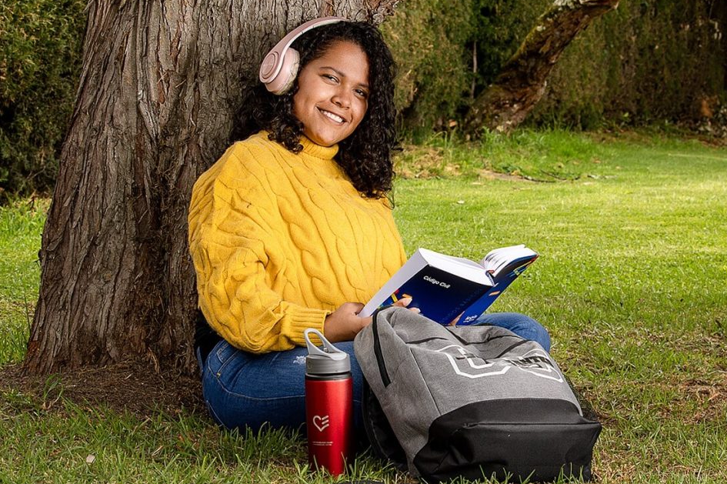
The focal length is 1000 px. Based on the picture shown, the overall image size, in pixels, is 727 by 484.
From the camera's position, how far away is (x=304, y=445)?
2925mm

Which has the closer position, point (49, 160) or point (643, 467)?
point (643, 467)

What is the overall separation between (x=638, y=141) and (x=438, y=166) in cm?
576

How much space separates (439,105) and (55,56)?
610 cm

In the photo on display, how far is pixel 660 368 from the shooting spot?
424cm

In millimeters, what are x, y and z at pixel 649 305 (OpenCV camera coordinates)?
(1586, 350, 5542)

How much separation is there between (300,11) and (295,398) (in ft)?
4.70

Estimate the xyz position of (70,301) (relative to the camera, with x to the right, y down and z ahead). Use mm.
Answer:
(-1076, 217, 3657)

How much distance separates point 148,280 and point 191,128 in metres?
0.58

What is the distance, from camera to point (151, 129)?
353cm

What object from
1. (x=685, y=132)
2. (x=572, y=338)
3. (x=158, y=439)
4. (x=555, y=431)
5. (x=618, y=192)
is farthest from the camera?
(x=685, y=132)

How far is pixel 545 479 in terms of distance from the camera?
8.63 ft

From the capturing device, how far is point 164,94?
3.52m

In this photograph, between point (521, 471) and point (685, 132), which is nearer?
point (521, 471)

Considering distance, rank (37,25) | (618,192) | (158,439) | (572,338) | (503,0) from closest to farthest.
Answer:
(158,439) → (572,338) → (37,25) → (618,192) → (503,0)

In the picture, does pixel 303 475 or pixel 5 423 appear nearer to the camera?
pixel 303 475

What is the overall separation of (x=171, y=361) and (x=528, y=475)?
155 centimetres

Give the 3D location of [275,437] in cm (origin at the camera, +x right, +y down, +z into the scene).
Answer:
(-26, 57, 292)

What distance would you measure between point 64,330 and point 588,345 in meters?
2.36

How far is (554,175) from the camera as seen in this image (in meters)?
11.8

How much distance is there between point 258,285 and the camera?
9.00ft

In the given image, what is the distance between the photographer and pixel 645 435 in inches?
129

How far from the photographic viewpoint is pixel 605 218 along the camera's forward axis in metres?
8.72
